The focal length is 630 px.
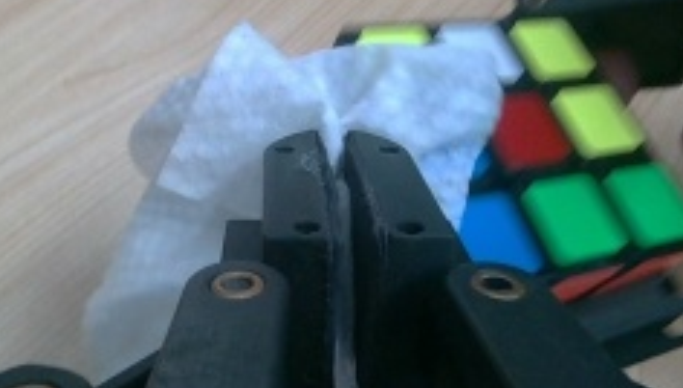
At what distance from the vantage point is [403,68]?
109mm

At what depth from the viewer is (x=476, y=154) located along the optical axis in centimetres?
10.3

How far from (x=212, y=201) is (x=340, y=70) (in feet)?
0.11

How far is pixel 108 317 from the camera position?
0.422 feet

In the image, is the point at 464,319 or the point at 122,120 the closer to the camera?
the point at 464,319

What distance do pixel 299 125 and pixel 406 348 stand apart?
4.2cm

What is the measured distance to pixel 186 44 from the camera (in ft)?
0.80

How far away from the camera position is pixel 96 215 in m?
0.20

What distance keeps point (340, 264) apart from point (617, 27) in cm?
10.2

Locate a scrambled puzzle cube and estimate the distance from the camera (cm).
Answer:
(565, 166), 11.9 cm

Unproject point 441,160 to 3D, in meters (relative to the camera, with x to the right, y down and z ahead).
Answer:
(0.016, -0.005, 0.103)

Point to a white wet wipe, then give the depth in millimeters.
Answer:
(296, 108), 104 millimeters

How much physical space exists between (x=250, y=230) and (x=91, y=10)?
0.19 metres

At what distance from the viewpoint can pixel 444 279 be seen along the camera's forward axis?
0.07 metres

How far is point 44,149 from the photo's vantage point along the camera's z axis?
206 millimetres

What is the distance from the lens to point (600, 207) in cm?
11.5

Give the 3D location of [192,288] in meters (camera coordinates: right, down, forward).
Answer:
(-0.017, 0.011, 0.071)

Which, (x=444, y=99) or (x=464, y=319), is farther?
(x=444, y=99)

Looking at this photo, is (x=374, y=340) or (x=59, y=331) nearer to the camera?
(x=374, y=340)
